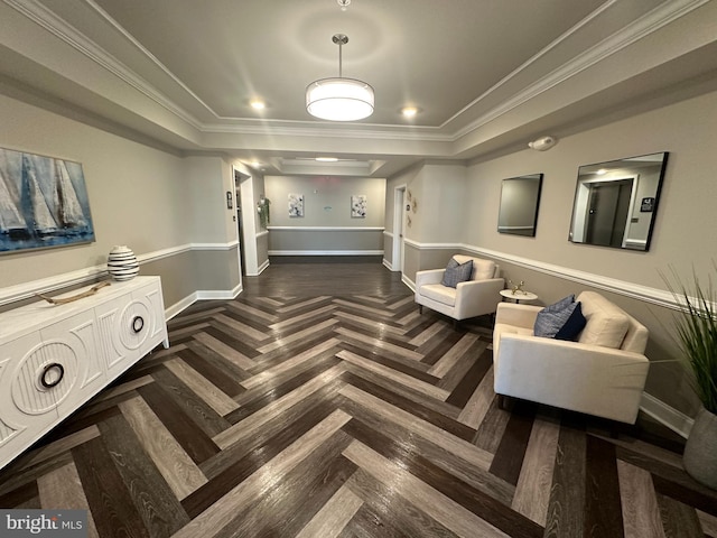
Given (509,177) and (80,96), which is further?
(509,177)

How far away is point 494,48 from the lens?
2100 mm

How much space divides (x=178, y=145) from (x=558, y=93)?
14.4 ft

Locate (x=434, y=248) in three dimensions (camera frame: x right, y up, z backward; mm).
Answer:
(1291, 354, -4773)

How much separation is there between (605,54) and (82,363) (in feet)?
13.9

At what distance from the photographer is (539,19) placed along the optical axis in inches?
69.9

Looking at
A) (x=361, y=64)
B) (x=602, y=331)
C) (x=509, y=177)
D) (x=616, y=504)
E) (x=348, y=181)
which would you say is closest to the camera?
(x=616, y=504)

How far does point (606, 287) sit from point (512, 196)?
1.62 meters

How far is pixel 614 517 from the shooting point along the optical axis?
4.51ft

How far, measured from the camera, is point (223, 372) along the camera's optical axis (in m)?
2.54

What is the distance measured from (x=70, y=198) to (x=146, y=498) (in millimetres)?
2361

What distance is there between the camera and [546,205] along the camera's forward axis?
308 cm

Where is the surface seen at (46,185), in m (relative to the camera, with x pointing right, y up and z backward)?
(-2.37, 0.63, -2.12)

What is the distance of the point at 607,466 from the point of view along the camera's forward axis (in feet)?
5.41

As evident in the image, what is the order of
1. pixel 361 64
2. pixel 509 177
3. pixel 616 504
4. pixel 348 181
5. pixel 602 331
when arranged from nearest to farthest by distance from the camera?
pixel 616 504, pixel 602 331, pixel 361 64, pixel 509 177, pixel 348 181

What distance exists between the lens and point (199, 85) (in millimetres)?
2738

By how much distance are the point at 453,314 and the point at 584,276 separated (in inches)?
52.5

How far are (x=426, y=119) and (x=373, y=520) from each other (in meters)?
3.97

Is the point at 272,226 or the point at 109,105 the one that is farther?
the point at 272,226

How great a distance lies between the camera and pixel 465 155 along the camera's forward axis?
4.21 meters

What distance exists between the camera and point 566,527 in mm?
1327

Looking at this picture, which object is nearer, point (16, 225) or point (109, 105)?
point (16, 225)

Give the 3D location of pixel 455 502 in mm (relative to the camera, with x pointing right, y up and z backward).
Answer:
(499, -1204, -1441)
